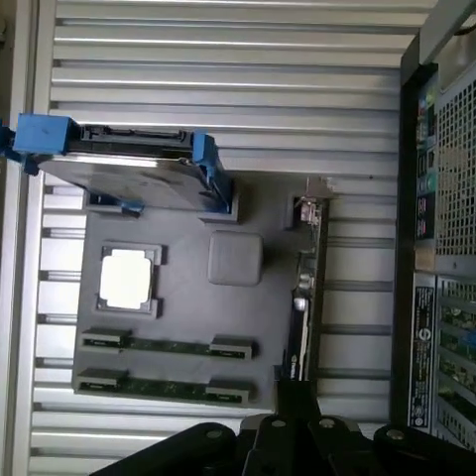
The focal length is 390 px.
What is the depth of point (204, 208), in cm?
32.0
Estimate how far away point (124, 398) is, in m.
0.347
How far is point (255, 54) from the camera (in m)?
0.357
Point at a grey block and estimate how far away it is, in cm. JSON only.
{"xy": [236, 252], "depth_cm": 20.5}
